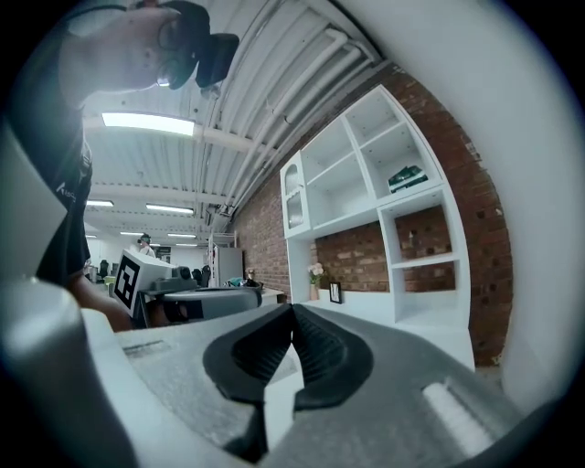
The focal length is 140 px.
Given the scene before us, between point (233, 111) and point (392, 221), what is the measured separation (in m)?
2.180

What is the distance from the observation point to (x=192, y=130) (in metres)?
1.184

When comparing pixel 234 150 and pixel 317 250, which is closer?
pixel 317 250

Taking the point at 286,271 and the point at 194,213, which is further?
the point at 194,213

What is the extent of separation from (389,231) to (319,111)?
5.034ft

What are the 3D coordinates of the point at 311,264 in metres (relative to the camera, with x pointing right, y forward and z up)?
(0.162, 1.206, -0.258)

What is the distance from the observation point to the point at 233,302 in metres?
0.132

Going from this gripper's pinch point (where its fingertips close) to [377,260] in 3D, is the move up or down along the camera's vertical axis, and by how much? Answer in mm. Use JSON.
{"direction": "down", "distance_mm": 108}

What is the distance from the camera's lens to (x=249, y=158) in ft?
5.941

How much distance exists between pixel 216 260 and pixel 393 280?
297.5 cm

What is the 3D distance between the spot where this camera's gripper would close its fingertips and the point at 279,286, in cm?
180.5

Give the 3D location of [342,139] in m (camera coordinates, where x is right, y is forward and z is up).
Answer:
(0.375, 0.899, 0.730)

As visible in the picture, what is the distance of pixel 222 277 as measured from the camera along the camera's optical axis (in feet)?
8.303

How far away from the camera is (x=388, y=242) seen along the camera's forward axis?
51.6 cm

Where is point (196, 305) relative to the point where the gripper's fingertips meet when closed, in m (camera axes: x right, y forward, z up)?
(-0.094, 0.012, -0.020)

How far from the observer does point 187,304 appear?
0.382 ft

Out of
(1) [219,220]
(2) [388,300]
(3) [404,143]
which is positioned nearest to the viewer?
(3) [404,143]

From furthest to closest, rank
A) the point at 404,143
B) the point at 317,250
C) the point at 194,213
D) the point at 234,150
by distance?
the point at 194,213 > the point at 234,150 > the point at 317,250 > the point at 404,143

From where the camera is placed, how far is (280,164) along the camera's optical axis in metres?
2.007

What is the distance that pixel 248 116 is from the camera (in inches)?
59.29

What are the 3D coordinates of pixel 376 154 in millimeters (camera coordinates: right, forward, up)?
(466, 645, 457)

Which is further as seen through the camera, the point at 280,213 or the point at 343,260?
the point at 280,213

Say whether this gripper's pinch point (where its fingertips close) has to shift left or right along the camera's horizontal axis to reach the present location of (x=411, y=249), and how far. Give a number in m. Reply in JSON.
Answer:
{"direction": "right", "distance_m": 0.696}

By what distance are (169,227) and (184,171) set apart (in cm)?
283.9

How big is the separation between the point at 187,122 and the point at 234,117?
2.190 ft

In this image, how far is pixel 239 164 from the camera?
2431mm

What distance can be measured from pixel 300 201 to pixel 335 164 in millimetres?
387
